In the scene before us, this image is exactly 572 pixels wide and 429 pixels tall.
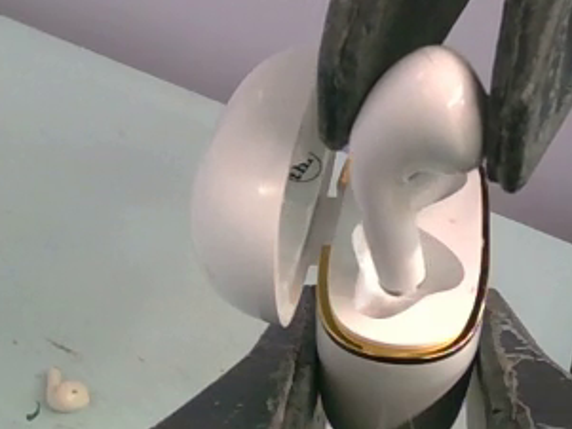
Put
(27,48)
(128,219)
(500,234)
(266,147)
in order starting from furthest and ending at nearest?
1. (27,48)
2. (500,234)
3. (128,219)
4. (266,147)

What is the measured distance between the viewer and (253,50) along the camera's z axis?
2.477ft

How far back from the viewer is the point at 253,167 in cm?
10.3

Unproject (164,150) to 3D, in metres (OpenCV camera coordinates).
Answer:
(-0.090, -0.049, 0.654)

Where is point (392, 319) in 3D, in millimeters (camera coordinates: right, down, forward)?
(14, 14, 104)

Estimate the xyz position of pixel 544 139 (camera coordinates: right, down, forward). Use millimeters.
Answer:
(30, -9, 91)

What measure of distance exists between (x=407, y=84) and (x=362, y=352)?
0.117 feet

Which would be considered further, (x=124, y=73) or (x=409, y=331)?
(x=124, y=73)

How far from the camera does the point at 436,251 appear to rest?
11.1 cm

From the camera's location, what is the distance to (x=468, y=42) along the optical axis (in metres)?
0.669

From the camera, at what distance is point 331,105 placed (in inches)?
3.63

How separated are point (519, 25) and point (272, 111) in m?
0.036

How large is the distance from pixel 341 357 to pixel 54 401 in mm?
350

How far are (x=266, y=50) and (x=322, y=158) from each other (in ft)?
2.140

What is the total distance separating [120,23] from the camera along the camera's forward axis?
799mm

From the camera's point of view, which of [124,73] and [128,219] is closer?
[128,219]

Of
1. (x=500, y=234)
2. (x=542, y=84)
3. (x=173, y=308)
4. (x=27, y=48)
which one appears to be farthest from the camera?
(x=27, y=48)

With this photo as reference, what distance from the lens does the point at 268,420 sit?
0.292ft

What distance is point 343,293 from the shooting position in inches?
4.22

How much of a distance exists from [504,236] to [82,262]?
0.319m

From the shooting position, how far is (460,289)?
0.107m

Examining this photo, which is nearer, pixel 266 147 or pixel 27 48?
pixel 266 147

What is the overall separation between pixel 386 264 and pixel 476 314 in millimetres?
15
